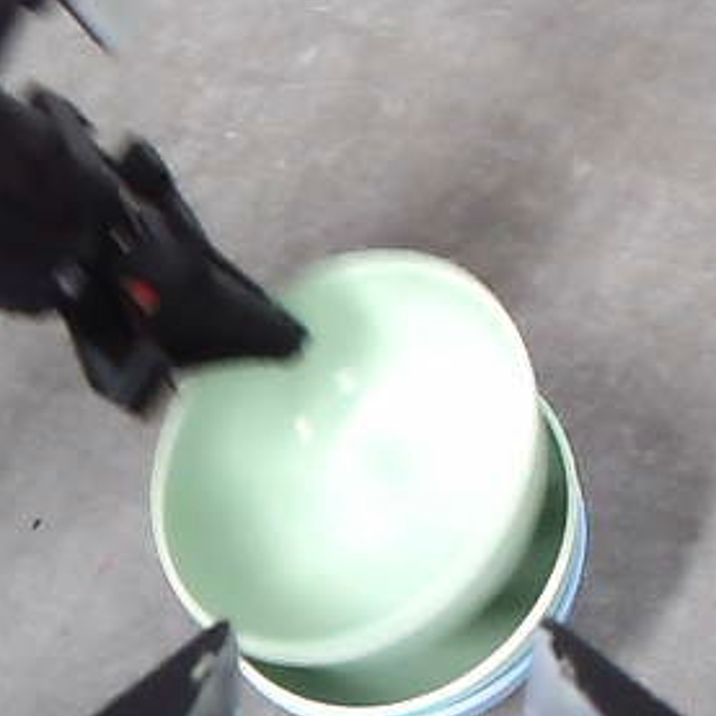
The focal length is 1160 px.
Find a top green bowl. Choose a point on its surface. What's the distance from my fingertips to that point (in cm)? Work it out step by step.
Where the fingertips would meet: at (386, 650), depth ≈ 13.4 cm
Top green bowl: at (347, 492), depth ≈ 38.4 cm
Ahead = object depth − fingertip depth = 38.4 − 13.4 = 25.0 cm
Right of the fingertips ≈ -1.3 cm
Down from the fingertips ≈ -0.4 cm
Distance = √(ahead² + right² + down²) = √(25.0² + (-1.3)² + (-0.4)²) = 25.0 cm
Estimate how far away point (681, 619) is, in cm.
41.9
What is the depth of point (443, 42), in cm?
60.5
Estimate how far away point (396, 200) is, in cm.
55.9
